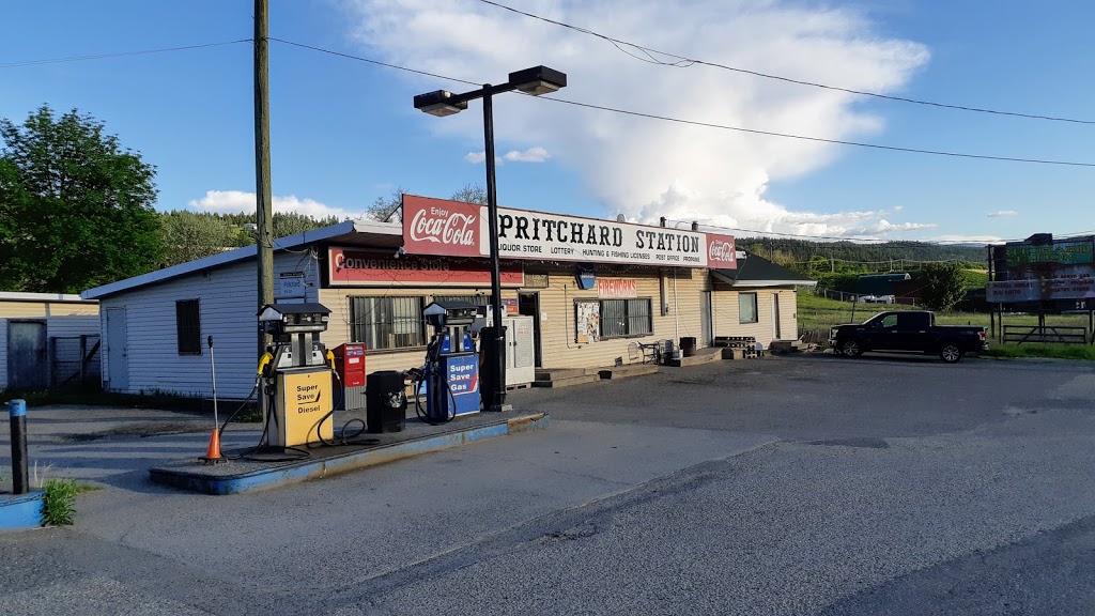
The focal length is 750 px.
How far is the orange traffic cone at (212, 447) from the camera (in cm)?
853.9
